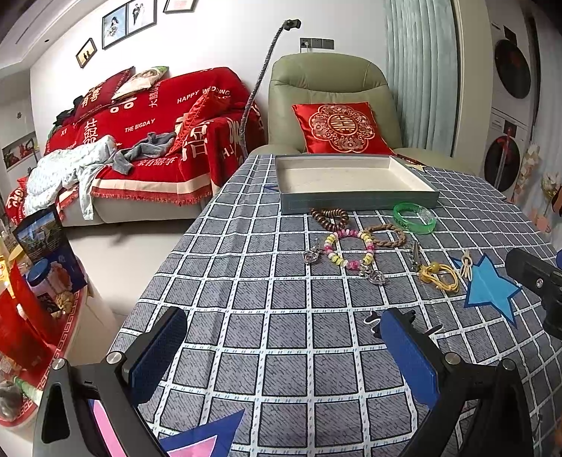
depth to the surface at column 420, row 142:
112.3 centimetres.
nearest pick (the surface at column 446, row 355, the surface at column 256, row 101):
The surface at column 446, row 355.
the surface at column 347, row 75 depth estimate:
109.6 centimetres.
